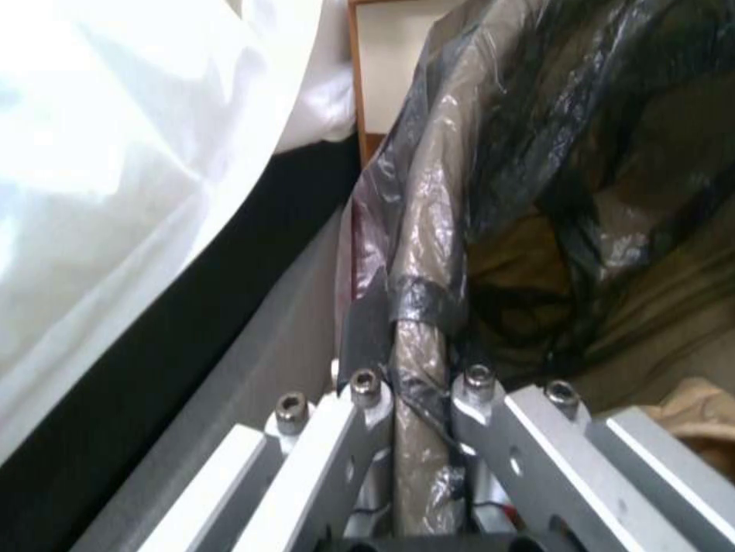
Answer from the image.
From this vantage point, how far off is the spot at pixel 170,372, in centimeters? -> It's 37.3 centimeters away.
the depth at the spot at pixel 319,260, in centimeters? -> Close to 59.0 centimeters.
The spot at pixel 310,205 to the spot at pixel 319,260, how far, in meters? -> Looks like 0.066 meters.
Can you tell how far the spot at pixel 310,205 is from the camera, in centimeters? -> About 56.6 centimeters.
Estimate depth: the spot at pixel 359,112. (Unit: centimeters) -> I'd say 59.9 centimeters.
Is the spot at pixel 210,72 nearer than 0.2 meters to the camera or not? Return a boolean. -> false
